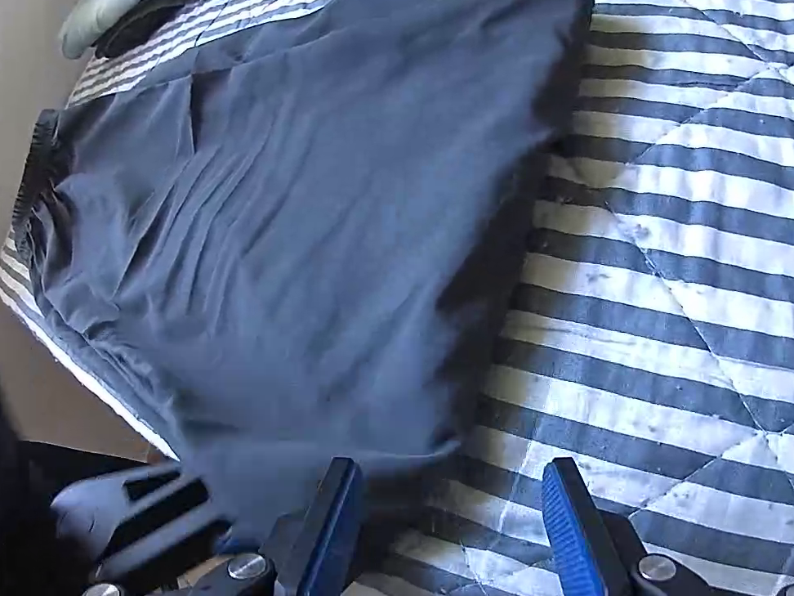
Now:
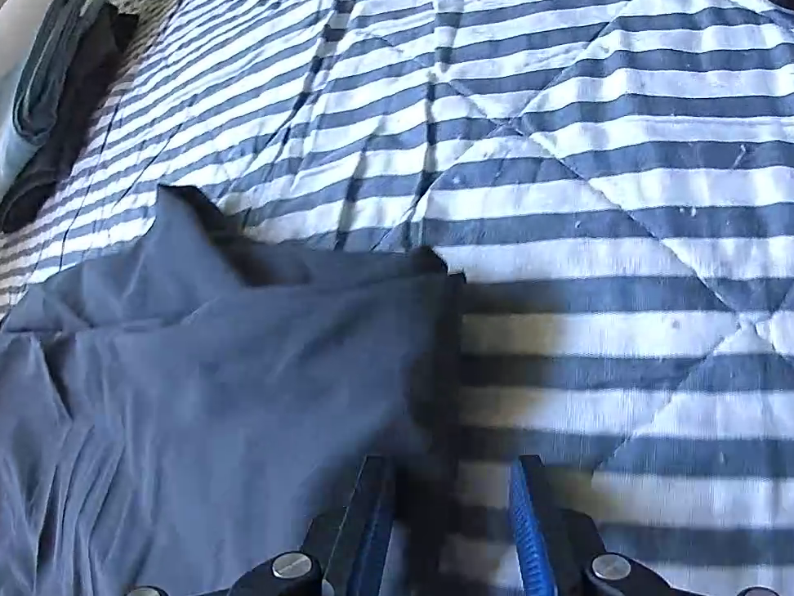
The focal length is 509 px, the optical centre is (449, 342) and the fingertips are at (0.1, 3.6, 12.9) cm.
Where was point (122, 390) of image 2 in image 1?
[279, 95]
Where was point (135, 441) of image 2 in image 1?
[286, 129]
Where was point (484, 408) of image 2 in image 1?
[604, 89]
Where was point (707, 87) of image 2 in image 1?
out of view
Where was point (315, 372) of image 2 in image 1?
[497, 30]
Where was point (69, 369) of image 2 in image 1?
[214, 97]
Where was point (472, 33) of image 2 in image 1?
out of view
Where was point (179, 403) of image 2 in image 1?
[351, 83]
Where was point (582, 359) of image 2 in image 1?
[672, 71]
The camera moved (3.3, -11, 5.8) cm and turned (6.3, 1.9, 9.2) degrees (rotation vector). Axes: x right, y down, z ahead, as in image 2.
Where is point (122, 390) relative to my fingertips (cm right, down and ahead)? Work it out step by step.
In image 1: (279, 95)
Lens distortion: too large to triangulate
Depth by eye ~ 19.3 cm
Right of the camera ~ -14.6 cm
Down from the camera ~ 2.1 cm
Offset = (right, down, depth) - fingertips = (-14.6, 2.1, 19.3) - (0.1, 3.6, 12.9) = (-14.7, -1.5, 6.4) cm
Would closing now pinch that exact spot? no
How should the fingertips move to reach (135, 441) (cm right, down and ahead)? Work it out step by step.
In image 1: (286, 129)
Lens distortion: too large to triangulate
Depth by eye ~ 18.7 cm
Right of the camera ~ -13.7 cm
Down from the camera ~ 4.3 cm
Offset = (right, down, depth) - fingertips = (-13.7, 4.3, 18.7) - (0.1, 3.6, 12.9) = (-13.8, 0.7, 5.8) cm
Would closing now pinch that exact spot? no
